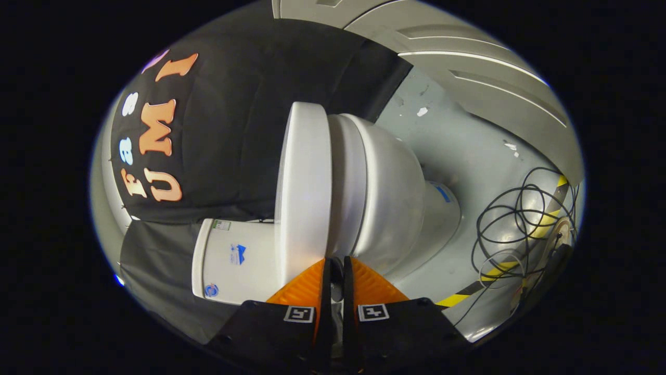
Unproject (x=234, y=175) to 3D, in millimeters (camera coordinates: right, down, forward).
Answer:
(-729, -119, 1017)

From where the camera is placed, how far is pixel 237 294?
310 millimetres

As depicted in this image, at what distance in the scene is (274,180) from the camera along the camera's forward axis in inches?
46.99

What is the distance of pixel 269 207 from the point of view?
54.27 inches

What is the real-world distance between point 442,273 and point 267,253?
0.589 metres

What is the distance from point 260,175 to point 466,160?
3.923 feet

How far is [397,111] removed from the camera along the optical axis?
812mm

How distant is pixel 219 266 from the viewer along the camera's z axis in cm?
35.8

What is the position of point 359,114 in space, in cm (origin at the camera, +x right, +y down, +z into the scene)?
(14.3, -58.0, 100.3)

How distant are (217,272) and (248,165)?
0.856m

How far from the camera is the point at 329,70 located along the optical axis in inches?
27.94

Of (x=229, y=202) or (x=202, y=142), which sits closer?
(x=202, y=142)

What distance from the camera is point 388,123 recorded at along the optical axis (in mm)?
876

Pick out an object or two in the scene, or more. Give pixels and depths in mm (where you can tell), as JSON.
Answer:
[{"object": "white tank", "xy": [234, 261], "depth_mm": 402}, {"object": "yellow-and-black tape strip", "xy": [452, 301]}, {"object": "bowl", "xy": [393, 203]}, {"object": "pale grey floor", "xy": [468, 151], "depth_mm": 418}, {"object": "seat", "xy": [346, 182]}]

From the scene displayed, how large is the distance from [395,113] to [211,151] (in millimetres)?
1163

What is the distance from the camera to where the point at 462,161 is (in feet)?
1.449

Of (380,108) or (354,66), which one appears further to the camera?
(380,108)

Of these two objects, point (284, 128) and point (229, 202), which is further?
point (229, 202)
